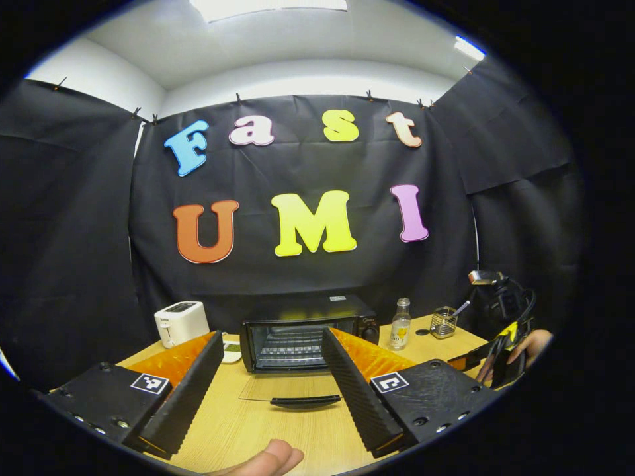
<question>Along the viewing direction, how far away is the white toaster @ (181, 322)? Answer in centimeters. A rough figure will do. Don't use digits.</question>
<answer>fifty-one centimetres</answer>
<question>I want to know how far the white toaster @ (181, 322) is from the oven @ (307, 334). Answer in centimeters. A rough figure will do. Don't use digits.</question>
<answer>forty-two centimetres</answer>
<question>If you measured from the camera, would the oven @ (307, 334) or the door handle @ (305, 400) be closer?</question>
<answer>the door handle</answer>
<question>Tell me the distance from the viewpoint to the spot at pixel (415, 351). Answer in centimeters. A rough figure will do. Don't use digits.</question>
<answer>fifty-one centimetres</answer>
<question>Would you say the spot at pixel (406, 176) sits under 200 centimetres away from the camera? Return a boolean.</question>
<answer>true</answer>
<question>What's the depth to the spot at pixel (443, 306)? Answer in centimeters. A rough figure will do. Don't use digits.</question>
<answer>eighty-five centimetres</answer>
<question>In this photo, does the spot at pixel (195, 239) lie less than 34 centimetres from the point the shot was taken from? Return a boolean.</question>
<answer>false</answer>
